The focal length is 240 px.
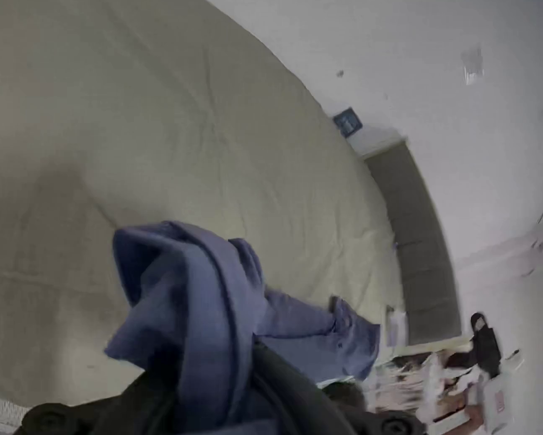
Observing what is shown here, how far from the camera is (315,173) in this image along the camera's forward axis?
0.629 meters

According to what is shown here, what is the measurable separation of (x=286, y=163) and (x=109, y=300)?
16.72 inches

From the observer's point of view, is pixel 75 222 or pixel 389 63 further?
pixel 389 63

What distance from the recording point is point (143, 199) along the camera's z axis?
0.719 ft

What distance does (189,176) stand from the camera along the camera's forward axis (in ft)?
0.913

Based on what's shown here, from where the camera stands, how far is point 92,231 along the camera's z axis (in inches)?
6.60

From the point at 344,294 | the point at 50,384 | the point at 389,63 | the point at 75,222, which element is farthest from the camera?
the point at 389,63

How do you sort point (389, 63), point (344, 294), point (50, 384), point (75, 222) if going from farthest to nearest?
point (389, 63)
point (344, 294)
point (75, 222)
point (50, 384)

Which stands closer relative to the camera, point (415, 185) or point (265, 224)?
point (265, 224)

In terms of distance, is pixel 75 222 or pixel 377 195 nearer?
pixel 75 222

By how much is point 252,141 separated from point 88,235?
1.071 feet

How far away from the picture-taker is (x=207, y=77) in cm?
39.4

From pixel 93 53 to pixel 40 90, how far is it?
4.19 inches

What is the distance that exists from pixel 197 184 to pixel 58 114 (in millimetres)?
186

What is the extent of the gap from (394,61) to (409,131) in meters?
0.519

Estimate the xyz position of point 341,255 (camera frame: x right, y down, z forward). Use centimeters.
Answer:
(18.0, 9.4, 58.7)

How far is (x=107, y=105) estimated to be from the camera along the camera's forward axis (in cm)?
21.0

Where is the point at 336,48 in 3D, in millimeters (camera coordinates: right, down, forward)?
(334, -776, 914)

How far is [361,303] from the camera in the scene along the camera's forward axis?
620mm

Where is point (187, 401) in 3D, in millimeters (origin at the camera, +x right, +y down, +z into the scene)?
(-26, 62, 60)

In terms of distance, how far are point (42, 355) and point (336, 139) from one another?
45.10 inches

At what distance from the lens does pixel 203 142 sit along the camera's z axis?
31.9 cm

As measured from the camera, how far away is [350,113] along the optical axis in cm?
125.0
